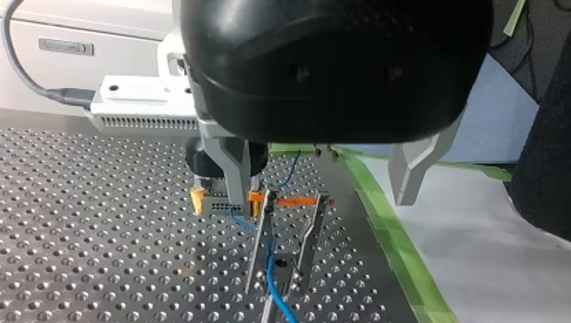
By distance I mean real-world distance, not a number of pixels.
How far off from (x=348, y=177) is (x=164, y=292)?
33.3cm

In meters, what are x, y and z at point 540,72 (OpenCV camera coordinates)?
(0.580, -0.204, 0.955)

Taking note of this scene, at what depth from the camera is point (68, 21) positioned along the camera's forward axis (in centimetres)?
96.2

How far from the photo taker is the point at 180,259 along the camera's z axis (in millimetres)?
387

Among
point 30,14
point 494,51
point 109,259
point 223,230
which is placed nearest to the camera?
point 109,259

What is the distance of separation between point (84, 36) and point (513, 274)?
3.208 feet

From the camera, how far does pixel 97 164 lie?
50.6 centimetres

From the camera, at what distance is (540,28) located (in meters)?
0.983

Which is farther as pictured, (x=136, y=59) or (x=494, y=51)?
(x=494, y=51)

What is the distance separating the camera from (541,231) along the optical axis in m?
0.613

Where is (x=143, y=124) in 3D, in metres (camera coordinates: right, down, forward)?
(-0.089, -0.023, 0.264)

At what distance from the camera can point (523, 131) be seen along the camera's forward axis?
0.852m

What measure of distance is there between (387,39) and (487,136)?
85.3 cm

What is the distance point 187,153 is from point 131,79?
108 mm

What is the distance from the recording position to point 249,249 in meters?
0.413

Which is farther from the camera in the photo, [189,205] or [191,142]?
[189,205]

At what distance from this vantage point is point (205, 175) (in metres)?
0.363

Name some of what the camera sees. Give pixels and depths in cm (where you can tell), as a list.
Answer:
- orange clip (297,201)
- cable (270,275)
- held connector (216,199): 38.8 cm
